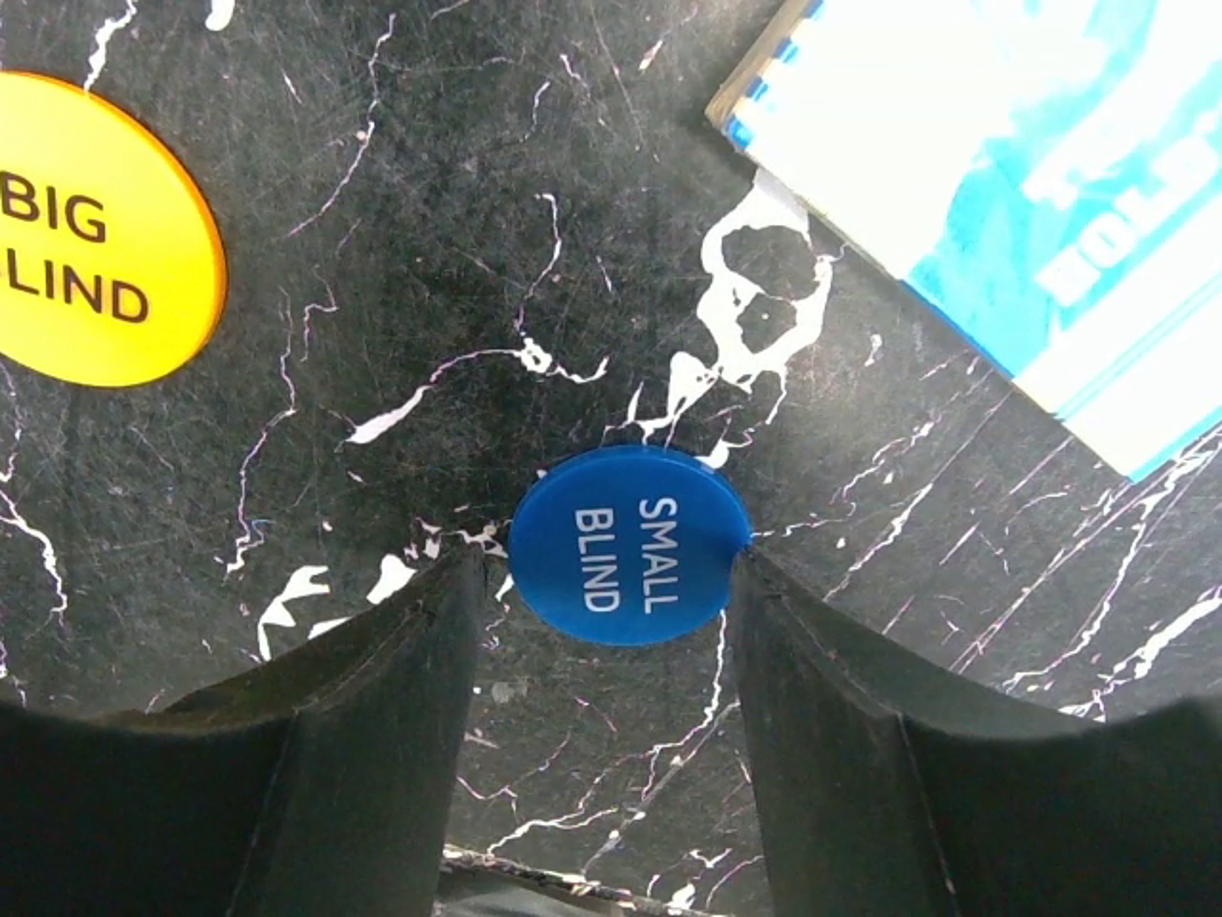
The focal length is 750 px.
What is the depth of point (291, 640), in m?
0.168
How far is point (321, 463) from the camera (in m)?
0.143
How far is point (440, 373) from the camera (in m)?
0.134
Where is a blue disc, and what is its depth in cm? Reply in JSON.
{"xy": [631, 535], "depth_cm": 14.5}
